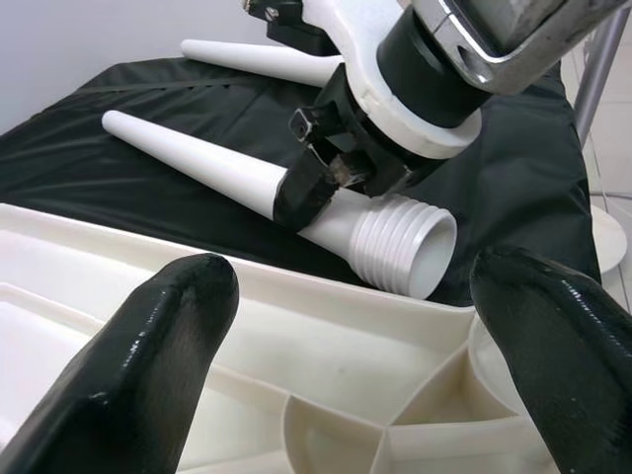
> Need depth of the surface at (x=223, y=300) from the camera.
approximately 95 millimetres
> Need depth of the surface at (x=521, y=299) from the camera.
approximately 82 millimetres
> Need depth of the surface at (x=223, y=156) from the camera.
approximately 285 millimetres
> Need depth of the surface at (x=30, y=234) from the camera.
approximately 270 millimetres
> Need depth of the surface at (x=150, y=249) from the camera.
approximately 221 millimetres
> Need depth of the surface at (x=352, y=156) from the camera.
approximately 194 millimetres
